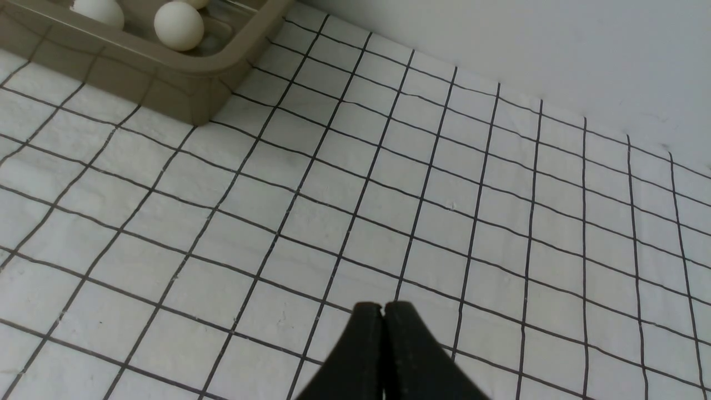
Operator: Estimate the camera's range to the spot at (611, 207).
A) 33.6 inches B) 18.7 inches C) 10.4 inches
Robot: B
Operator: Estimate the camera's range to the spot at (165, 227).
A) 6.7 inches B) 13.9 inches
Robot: B
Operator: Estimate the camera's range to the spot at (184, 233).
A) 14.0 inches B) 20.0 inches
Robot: A
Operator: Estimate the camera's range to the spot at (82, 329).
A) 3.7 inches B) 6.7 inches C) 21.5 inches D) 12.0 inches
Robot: D
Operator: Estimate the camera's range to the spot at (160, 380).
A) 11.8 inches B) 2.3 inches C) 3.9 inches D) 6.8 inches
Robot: A
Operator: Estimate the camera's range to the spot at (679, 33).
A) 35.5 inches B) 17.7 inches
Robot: B
